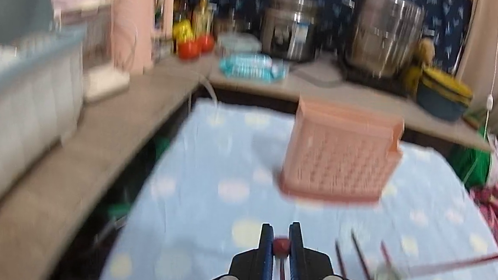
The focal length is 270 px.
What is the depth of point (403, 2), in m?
0.745
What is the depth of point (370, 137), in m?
0.367
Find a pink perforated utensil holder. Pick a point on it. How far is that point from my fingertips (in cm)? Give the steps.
Where the fingertips would meet: at (280, 231), depth ~ 13.1 cm
Pink perforated utensil holder: at (343, 153), depth ~ 38.1 cm
Ahead = object depth - fingertip depth = 38.1 - 13.1 = 25.0 cm
Right of the fingertips ~ 9.2 cm
Down from the fingertips ~ -4.7 cm
Distance = sqrt(ahead**2 + right**2 + down**2) = sqrt(25.0**2 + 9.2**2 + (-4.7)**2) = 27.1 cm
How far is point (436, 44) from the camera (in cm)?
104.6
